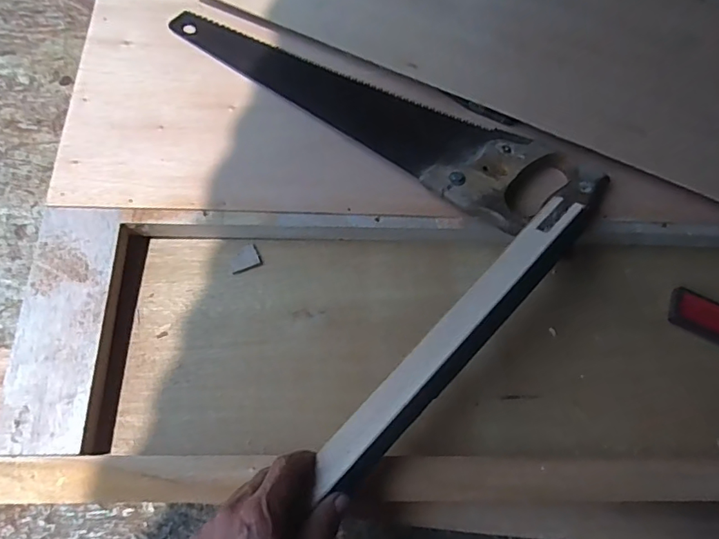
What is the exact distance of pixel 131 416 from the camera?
46.4cm

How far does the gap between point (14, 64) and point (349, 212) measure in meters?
0.51

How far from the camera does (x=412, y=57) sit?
22.43 inches

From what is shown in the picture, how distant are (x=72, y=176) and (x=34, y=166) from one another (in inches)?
5.35

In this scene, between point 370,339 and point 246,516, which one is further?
point 370,339

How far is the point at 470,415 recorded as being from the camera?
478 mm

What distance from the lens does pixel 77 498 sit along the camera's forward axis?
40.9 centimetres

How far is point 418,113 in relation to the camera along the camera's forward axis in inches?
21.98

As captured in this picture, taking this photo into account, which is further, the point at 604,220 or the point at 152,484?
the point at 604,220

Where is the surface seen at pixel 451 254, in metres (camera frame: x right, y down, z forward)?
(0.098, -0.016, 0.532)

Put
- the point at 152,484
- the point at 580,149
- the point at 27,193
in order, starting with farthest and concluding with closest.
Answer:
the point at 27,193
the point at 580,149
the point at 152,484

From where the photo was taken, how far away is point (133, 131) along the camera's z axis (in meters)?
0.54

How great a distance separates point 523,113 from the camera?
555 mm

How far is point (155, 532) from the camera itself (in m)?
0.47

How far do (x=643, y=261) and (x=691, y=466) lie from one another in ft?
0.69

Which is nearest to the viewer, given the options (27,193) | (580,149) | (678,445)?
(678,445)

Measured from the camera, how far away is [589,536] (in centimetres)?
44.1

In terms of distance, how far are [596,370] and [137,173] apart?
1.694ft

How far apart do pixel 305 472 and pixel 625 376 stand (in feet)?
1.12

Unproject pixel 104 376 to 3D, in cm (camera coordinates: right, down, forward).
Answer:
(-23.9, 10.1, 46.1)

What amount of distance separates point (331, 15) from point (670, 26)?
0.42 m

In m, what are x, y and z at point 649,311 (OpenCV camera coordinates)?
(0.307, 0.044, 0.522)

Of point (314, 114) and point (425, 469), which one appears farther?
point (314, 114)
